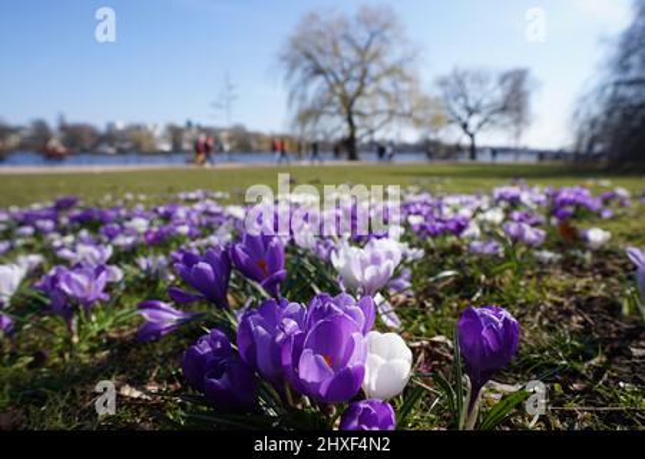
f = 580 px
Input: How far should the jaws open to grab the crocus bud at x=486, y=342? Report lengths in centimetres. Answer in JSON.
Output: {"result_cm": 3.0}
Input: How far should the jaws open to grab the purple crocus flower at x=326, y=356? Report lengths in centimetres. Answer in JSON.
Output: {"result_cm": 4.4}
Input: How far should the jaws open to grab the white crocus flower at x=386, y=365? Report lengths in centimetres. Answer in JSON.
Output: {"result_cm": 2.3}
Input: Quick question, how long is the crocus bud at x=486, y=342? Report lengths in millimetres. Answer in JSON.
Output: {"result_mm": 49}
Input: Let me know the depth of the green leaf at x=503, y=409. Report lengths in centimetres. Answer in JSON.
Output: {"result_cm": 30.7}
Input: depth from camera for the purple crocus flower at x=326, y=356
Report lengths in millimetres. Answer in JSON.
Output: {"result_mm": 279}
